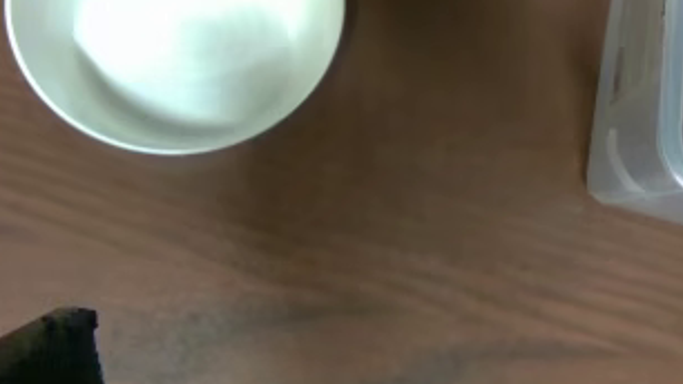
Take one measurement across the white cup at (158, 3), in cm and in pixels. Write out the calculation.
Actual size ≈ 12.1 cm
Opposite edges: (5, 3), (342, 3)
Apparent size = 342 - 5 = 337 px
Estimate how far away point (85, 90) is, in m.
0.285
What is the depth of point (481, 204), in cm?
31.7
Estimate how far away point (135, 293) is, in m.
0.280
